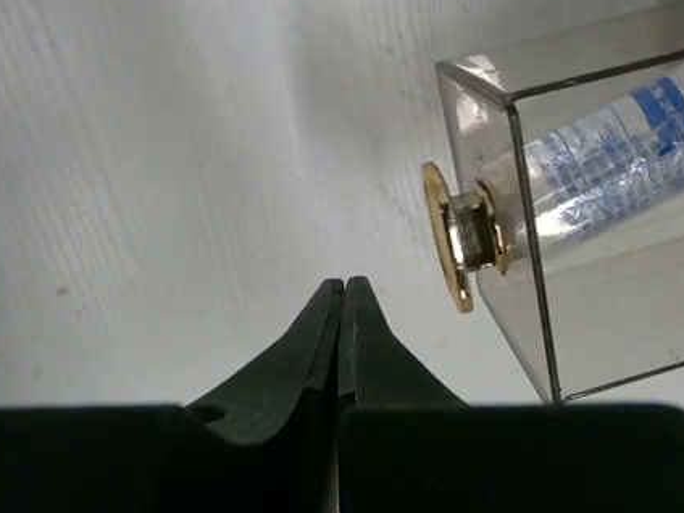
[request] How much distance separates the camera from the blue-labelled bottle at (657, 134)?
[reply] ~15.8 cm
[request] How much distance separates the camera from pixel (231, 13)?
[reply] ~23.6 cm
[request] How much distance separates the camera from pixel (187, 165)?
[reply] ~25.9 cm
